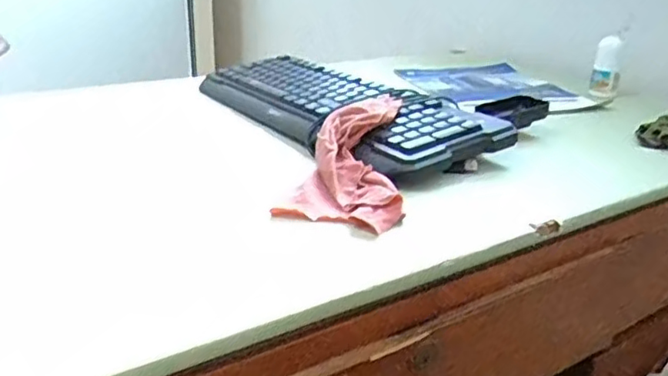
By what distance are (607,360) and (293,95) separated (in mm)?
476

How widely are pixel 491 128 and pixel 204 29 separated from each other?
143.2cm

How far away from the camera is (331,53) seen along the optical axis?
6.491 feet

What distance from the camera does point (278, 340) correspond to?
38.3 cm

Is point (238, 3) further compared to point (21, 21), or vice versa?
point (238, 3)

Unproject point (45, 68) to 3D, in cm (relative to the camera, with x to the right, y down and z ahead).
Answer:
(-82.7, -34.0, 174.8)

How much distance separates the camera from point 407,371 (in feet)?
1.50

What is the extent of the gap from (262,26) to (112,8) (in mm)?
485

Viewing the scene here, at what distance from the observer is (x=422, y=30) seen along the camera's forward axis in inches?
66.49

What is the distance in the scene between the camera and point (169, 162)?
24.49 inches

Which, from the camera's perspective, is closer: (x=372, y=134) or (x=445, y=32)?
(x=372, y=134)

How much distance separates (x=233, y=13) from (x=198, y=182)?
1552 millimetres

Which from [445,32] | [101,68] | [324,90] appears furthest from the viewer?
[101,68]

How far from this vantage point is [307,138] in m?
0.64

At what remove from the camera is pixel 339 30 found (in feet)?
6.25

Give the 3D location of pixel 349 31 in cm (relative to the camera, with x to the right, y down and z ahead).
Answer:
(4.9, -48.2, 188.1)

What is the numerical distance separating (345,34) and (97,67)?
750mm

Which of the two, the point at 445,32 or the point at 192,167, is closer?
the point at 192,167

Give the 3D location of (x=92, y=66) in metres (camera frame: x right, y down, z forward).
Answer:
(-0.709, -0.356, 1.796)

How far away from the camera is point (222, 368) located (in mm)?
364

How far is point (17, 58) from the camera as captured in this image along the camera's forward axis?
1707 millimetres

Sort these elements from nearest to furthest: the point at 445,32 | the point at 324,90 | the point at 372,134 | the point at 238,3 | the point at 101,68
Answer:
the point at 372,134, the point at 324,90, the point at 445,32, the point at 101,68, the point at 238,3

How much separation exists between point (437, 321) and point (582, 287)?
21.6 centimetres
